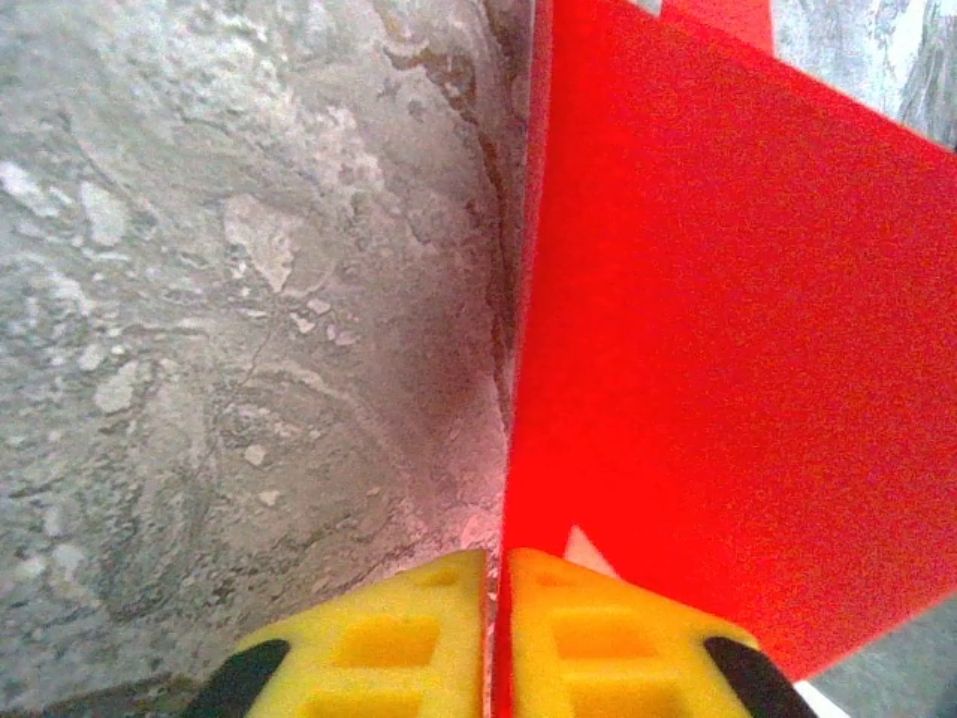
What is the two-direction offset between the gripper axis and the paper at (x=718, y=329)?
30 mm right, 41 mm up
